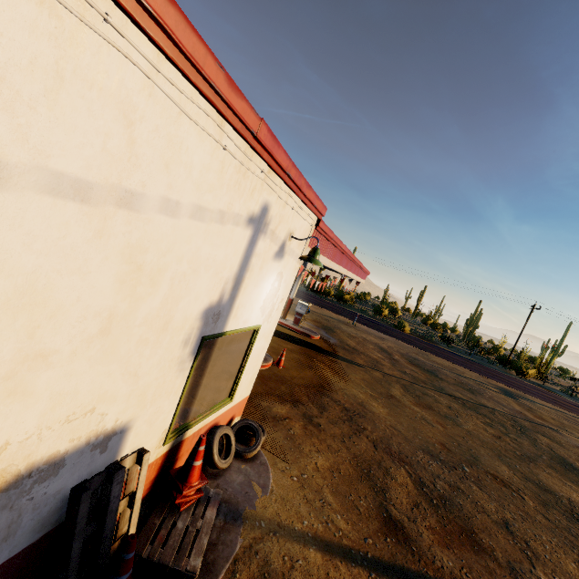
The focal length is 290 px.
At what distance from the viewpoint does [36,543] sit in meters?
2.57

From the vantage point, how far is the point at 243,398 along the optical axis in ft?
20.1

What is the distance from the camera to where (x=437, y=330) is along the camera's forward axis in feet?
171

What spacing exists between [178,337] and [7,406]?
1.50m

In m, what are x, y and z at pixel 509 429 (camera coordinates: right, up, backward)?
(9.87, -6.31, -13.09)

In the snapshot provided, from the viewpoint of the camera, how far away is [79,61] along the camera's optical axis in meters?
1.55

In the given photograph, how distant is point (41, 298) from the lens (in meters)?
1.83

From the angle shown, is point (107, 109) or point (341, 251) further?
point (341, 251)

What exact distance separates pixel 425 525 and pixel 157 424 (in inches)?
219

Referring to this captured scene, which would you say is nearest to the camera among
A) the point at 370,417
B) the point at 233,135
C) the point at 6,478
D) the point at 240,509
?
the point at 6,478

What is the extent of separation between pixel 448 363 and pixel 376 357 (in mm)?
9767

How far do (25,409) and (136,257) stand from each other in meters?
1.28

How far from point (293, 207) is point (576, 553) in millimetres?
9747

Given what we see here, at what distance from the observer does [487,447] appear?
10482 millimetres

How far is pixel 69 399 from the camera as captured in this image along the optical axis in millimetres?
2300

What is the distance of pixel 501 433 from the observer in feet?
40.4

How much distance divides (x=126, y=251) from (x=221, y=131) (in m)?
1.36

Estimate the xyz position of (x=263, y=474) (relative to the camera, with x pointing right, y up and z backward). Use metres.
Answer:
(-0.47, -3.40, -5.36)

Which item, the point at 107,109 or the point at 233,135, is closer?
the point at 107,109

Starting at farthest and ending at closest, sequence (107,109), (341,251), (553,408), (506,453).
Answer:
(553,408) → (506,453) → (341,251) → (107,109)

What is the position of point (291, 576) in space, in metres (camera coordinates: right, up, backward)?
(0.02, -3.72, -3.77)

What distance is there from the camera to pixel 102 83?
1676 millimetres

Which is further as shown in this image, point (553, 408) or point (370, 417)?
point (553, 408)
